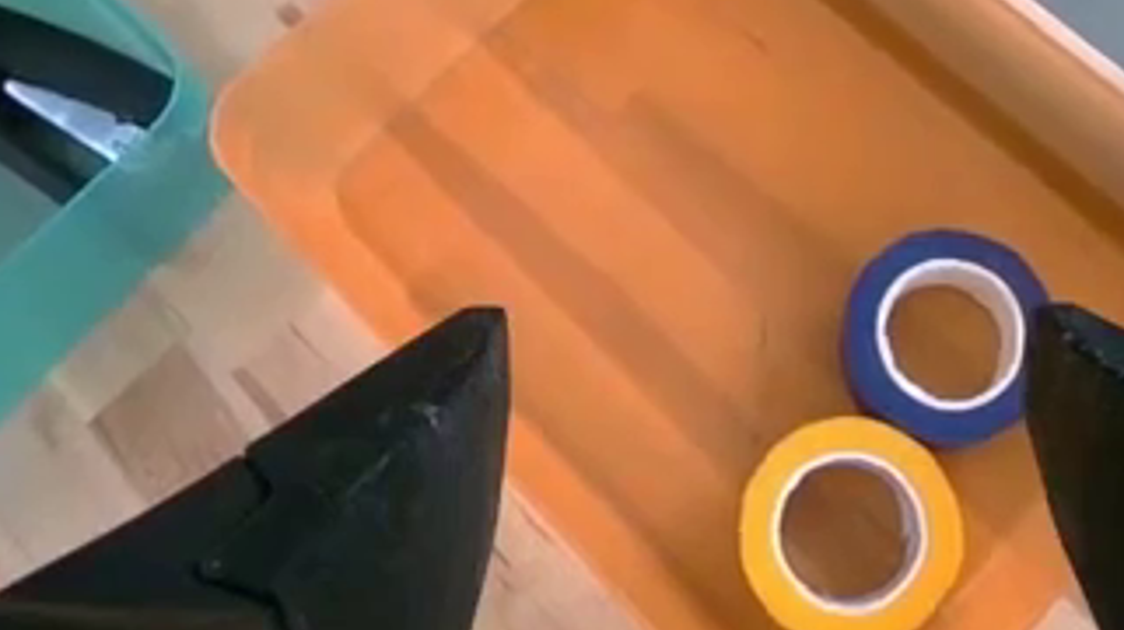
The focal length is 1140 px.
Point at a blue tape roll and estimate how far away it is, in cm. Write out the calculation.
Location: (947, 257)
Edge pixels: (918, 439), (959, 233)
Span in the image = sqrt((959 - 918)^2 + (439 - 233)^2) = 210 px
Physical span: about 6.2 cm
Depth = focal length * physical span / span in the image = 1140 * 6.2 / 210 = 33.7 cm
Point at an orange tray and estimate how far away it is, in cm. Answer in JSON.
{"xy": [667, 82], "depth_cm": 38.6}
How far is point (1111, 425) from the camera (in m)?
0.089
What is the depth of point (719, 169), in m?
0.375
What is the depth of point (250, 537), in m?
0.064
